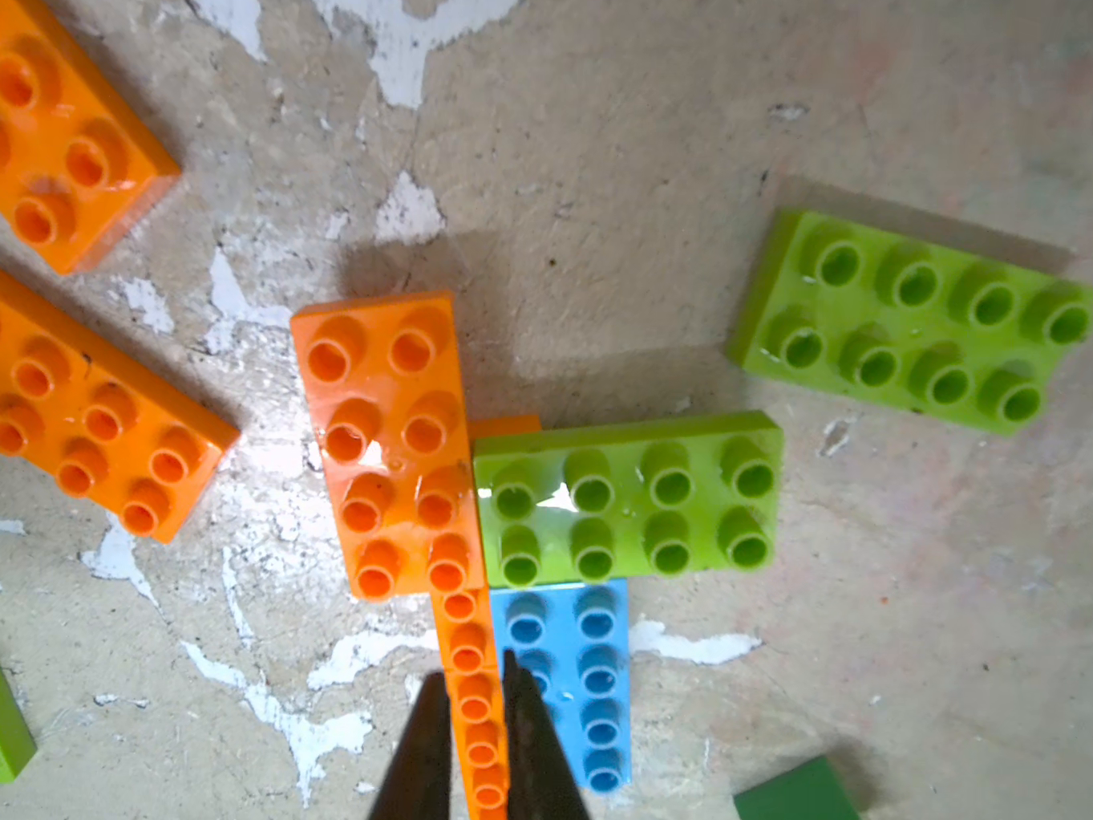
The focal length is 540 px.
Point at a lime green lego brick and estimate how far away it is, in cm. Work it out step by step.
Location: (890, 320)
Endpoints: (753, 284), (1056, 366)
Size in the image = sqrt((1056 - 753)^2 + (366 - 284)^2) = 314 px
Physical size: about 6.5 cm
Distance from the camera = focal length * physical size / size in the image = 540 * 6.5 / 314 = 11.2 cm
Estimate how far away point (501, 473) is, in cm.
11.5
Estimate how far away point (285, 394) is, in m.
0.131
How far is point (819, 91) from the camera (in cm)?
10.6
